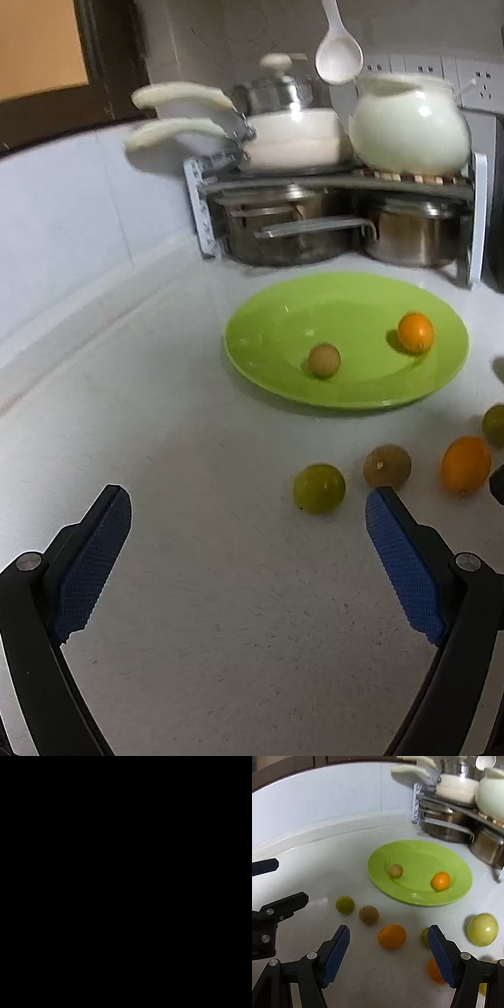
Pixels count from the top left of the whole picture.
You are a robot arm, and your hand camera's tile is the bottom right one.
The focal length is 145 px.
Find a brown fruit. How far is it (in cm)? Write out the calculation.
Position in the image: (368, 914)
Edges: (361, 908), (376, 922)
Span in the image = sqrt((376 - 361)^2 + (922 - 908)^2) = 21 px
True span: about 2.9 cm
Distance = focal length * true span / span in the image = 145 * 2.9 / 21 = 20.0 cm
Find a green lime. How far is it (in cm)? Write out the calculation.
Position in the image: (345, 905)
Edges: (345, 895), (345, 915)
Span in the image = 915 - 895 = 20 px
True span: about 3.1 cm
Distance = focal length * true span / span in the image = 145 * 3.1 / 20 = 22.5 cm
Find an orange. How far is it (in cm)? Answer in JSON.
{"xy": [391, 936], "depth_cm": 16.9}
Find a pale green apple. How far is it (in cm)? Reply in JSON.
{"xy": [482, 929], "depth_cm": 15.8}
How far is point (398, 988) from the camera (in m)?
0.14
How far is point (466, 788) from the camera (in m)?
0.30
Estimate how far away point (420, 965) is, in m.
0.16
